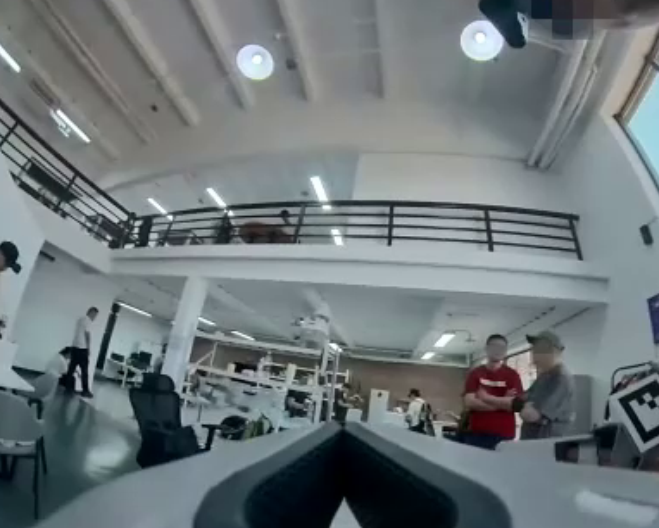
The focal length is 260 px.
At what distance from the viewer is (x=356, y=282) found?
281.7cm

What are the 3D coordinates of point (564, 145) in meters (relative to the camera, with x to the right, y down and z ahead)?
(3.422, -1.864, 2.940)

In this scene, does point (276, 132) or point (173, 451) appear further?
point (276, 132)

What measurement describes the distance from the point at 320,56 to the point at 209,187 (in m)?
4.53

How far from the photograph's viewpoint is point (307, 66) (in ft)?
13.28

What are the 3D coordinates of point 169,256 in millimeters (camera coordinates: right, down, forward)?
(-2411, -162, 3648)

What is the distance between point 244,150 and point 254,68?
172.5cm

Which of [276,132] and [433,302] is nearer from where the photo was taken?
[433,302]

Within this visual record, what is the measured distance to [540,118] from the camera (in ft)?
11.57

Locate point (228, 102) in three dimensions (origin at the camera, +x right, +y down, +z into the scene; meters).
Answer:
(-2.121, -3.450, 5.016)

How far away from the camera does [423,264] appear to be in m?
2.68

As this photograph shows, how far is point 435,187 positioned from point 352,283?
193.3 centimetres

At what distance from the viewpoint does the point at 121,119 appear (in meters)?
5.09

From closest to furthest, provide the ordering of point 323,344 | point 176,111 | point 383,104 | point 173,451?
point 173,451 → point 323,344 → point 383,104 → point 176,111

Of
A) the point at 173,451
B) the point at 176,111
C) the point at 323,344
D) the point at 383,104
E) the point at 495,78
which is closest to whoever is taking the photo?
the point at 173,451

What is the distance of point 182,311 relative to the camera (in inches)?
125.89

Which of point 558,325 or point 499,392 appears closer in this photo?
point 499,392

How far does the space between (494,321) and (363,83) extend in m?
4.72

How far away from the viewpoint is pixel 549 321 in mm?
3064

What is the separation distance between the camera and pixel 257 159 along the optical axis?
15.290 feet

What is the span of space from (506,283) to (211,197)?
24.561 ft

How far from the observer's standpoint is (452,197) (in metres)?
3.37

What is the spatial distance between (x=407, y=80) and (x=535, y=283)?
370.6 centimetres
